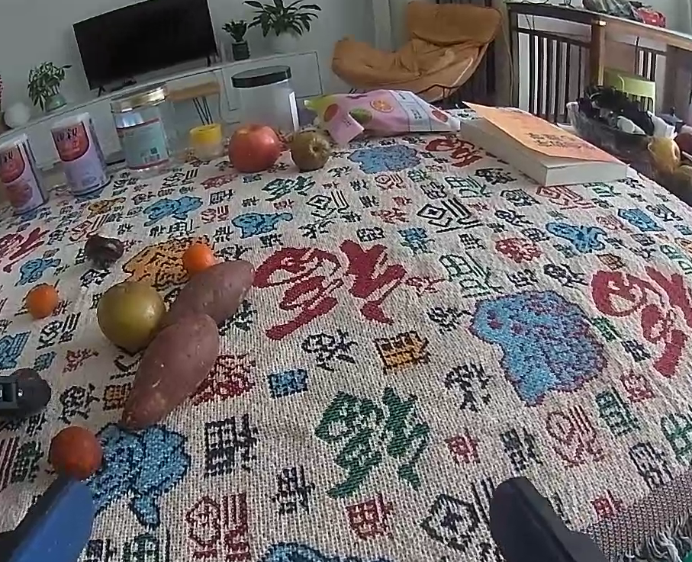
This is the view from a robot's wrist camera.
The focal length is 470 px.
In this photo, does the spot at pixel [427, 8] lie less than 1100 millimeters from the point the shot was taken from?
no
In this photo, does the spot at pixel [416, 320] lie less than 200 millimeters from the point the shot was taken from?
no
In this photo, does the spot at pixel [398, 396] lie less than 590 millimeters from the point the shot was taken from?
yes
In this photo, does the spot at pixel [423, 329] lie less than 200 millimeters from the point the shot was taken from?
no
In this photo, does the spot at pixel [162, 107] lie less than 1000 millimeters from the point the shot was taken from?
yes
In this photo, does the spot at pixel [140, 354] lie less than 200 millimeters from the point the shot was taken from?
no
